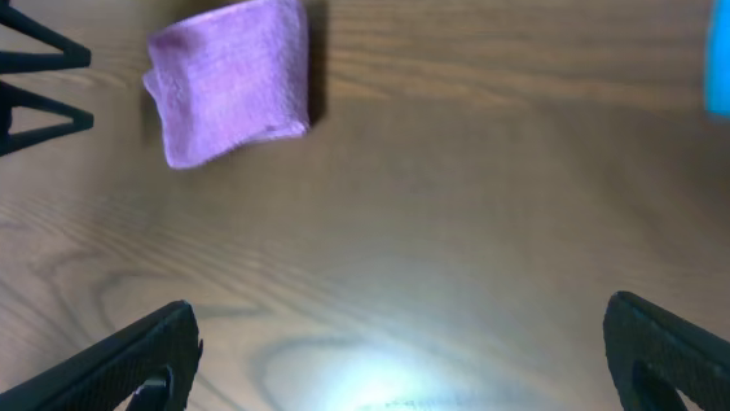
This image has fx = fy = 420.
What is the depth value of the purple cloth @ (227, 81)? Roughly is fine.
Approximately 35 centimetres.
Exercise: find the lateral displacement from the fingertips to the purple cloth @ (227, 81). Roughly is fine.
14 centimetres to the left.
